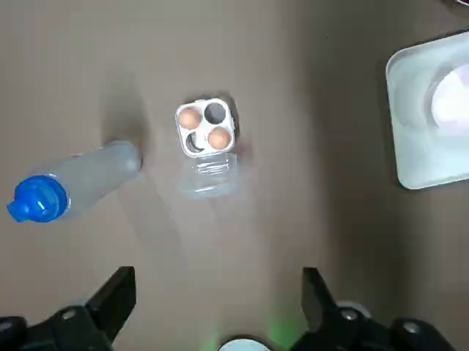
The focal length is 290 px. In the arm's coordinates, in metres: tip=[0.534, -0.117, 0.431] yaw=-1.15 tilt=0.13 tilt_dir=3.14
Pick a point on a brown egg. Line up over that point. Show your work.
Brown egg: at (218, 137)
Going straight down, the gripper lands at: (247, 151)
Offset right in the picture ≈ -0.051 m
Offset up in the picture ≈ 0.034 m
Picture right, in the arm's axes = (cos(yaw), sin(yaw)) = (cos(-1.15), sin(-1.15)) = (0.408, -0.913)
Picture up, in the arm's axes = (-sin(yaw), cos(yaw)) = (0.913, 0.408)
Move = offset right * picture right + offset up * picture up = -0.051 * (0.408, -0.913) + 0.034 * (0.913, 0.408) = (0.010, 0.060) m
Target = tip + move = (0.534, -0.117) + (0.010, 0.060) = (0.544, -0.057) m
Length of the move = sqrt(0.010^2 + 0.060^2) = 0.061 m
Lined up before the move (within 0.02 m)? 0.061 >= 0.02, so no
